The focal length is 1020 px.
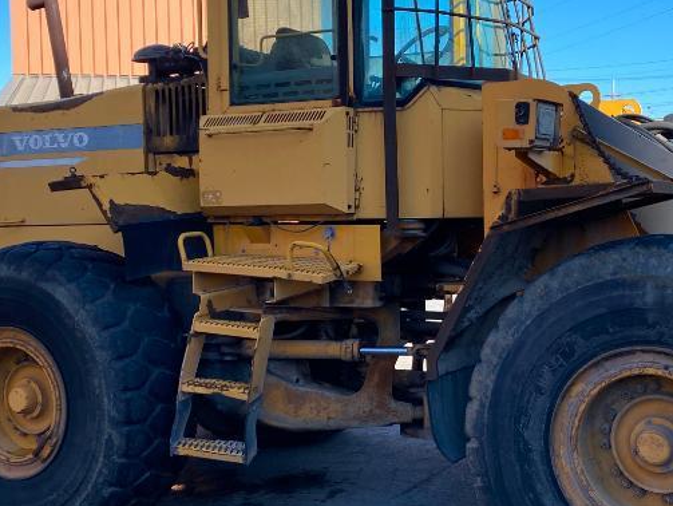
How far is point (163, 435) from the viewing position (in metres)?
4.97

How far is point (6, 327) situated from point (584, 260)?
120 inches

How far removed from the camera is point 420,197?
4.44 meters

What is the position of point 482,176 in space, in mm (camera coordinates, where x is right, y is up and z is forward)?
(638, 337, 4418)

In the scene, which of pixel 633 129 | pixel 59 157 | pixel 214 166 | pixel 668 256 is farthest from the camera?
pixel 59 157

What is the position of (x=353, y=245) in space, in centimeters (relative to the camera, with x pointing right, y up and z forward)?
(8, 3, 460)

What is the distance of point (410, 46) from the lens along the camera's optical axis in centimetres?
450

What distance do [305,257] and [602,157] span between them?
4.80ft

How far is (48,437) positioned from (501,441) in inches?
98.2

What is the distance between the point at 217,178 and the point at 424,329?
1.38 m

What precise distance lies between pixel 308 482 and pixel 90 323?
1.75 m

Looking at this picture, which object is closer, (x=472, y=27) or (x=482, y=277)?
(x=482, y=277)

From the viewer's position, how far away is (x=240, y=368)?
195 inches

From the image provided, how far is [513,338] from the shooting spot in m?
3.69

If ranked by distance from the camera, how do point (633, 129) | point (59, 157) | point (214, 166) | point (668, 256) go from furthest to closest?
point (59, 157) → point (214, 166) → point (633, 129) → point (668, 256)

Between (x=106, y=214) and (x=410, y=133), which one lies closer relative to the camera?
(x=410, y=133)

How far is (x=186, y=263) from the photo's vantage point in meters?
4.99

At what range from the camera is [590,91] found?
451 cm

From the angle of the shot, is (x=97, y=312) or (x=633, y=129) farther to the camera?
(x=97, y=312)

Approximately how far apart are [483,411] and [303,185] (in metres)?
1.41

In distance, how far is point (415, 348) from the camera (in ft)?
14.8

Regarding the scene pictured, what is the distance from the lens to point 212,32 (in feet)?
16.2

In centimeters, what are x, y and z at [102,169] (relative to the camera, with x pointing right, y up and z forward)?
(-124, 45, 556)
